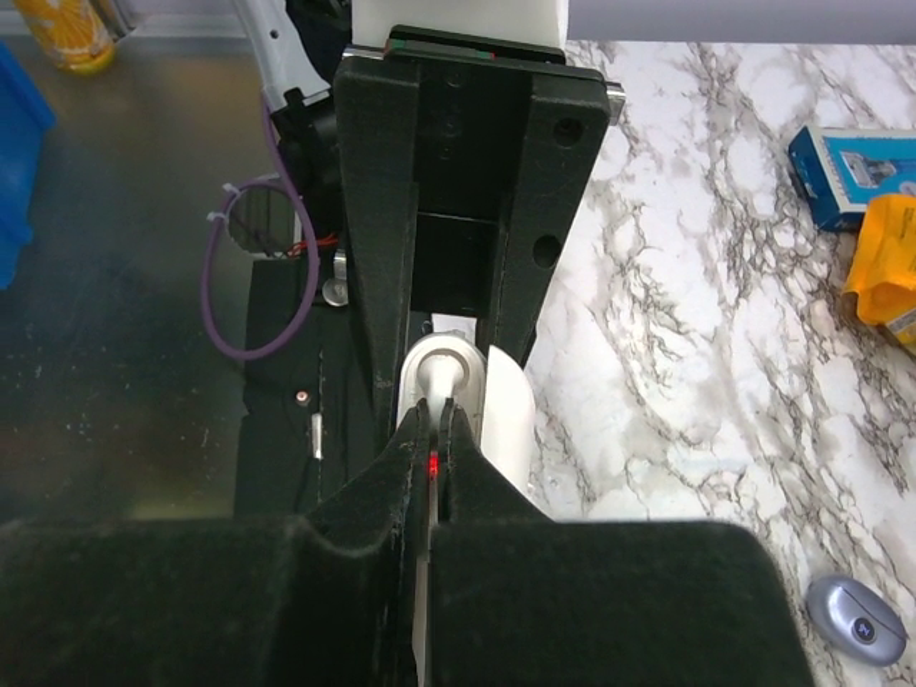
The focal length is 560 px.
(1) Please report the distance between the lens and the marble. A rough figure will do.
Solution: ~19 inches
(2) Lateral shift needed to align the end effector with the marble? A rough figure will do.
Solution: right by 9 inches
